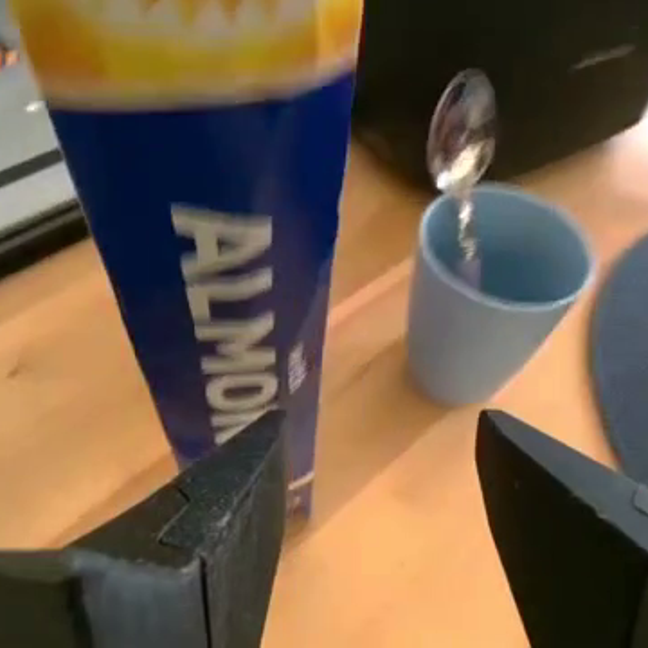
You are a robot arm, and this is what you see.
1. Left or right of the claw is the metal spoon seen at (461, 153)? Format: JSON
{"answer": "right"}
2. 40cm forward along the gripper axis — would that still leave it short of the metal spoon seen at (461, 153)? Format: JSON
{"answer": false}
